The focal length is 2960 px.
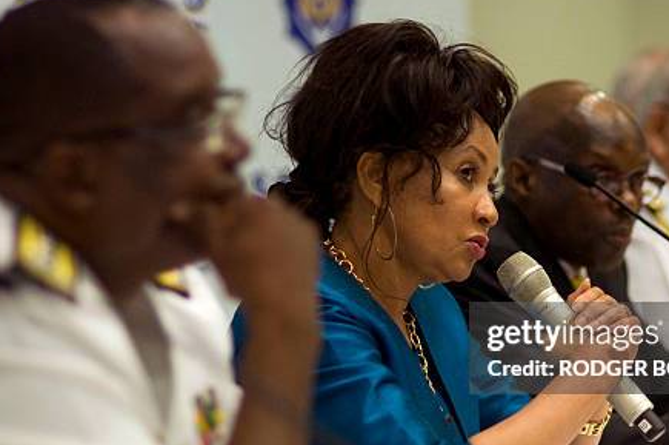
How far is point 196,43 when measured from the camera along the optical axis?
254 centimetres

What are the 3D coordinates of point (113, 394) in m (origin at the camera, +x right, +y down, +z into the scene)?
(-0.17, 0.14, 2.33)

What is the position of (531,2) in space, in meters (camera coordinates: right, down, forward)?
(0.72, -0.80, 10.76)

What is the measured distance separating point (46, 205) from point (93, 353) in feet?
0.50

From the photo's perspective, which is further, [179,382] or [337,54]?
[337,54]

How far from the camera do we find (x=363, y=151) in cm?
438

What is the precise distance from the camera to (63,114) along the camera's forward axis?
7.83 ft

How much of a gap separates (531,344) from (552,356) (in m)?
0.08

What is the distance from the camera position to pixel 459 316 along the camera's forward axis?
4.97m

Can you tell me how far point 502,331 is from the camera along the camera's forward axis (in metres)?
4.95

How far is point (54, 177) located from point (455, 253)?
2078 millimetres

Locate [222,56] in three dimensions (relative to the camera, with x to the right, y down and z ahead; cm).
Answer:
(-31, -46, 817)

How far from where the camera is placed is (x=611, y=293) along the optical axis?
6240 millimetres

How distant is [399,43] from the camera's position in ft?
14.3

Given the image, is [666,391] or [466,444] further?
[666,391]

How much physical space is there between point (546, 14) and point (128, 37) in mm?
8533

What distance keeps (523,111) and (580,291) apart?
176 centimetres

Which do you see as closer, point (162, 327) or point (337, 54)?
point (162, 327)

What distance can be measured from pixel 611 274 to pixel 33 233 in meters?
4.06

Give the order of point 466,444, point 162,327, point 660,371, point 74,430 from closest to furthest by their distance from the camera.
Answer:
point 74,430
point 162,327
point 466,444
point 660,371

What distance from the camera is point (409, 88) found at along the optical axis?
431 centimetres

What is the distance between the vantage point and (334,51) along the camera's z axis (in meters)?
4.40

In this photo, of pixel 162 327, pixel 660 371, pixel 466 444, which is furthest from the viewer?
pixel 660 371
